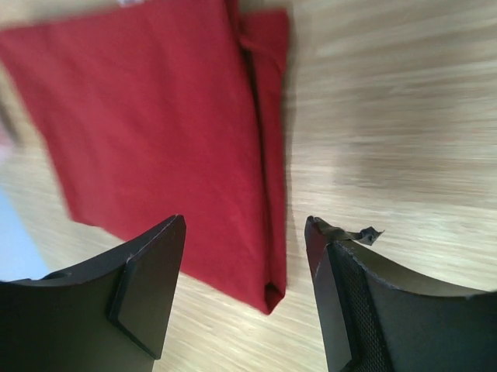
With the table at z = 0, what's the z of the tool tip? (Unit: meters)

approximately 0.048 meters

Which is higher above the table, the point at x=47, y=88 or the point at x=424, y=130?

the point at x=47, y=88

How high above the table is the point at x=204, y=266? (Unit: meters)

approximately 0.026 meters

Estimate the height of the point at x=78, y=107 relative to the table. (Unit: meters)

approximately 0.025 meters

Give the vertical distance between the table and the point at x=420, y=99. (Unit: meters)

approximately 0.000 meters

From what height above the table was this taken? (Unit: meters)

approximately 0.144 meters

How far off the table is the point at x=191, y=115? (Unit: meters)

approximately 0.018 meters

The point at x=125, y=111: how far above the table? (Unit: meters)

approximately 0.023 meters

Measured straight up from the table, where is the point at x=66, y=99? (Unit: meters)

approximately 0.027 meters

